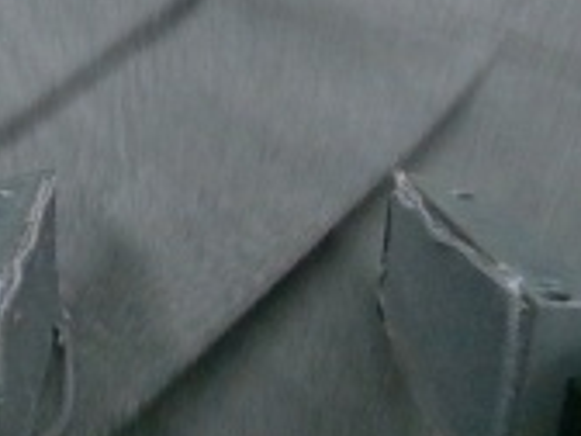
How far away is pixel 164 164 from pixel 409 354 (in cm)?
6.2

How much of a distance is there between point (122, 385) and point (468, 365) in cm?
4.9

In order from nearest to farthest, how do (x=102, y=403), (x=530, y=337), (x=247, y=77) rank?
(x=530, y=337), (x=102, y=403), (x=247, y=77)

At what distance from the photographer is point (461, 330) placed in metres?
0.087

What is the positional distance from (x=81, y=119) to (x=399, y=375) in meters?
0.079

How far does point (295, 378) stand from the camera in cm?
11.4

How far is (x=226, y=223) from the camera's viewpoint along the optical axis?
131 mm

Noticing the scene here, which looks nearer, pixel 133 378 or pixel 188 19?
pixel 133 378

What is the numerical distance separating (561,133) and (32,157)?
101mm

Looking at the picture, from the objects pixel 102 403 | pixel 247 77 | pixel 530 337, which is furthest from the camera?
pixel 247 77

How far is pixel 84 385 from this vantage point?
0.108 meters

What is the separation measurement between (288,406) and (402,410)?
0.052 ft

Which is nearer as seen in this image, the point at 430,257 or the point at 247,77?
the point at 430,257

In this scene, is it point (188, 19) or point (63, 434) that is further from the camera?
point (188, 19)

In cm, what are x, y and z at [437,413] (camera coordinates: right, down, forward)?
(1.7, 2.3, 9.4)

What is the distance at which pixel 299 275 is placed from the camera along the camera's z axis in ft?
0.411

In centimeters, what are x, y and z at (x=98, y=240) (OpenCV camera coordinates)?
(-3.4, 0.4, 12.8)

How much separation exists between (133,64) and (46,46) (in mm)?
20

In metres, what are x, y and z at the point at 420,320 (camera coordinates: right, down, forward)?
(0.015, 0.012, 0.098)

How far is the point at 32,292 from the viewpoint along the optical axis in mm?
82

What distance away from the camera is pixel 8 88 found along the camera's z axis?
0.151 metres

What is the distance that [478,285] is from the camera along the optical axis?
0.083 meters

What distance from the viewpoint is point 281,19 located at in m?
0.165
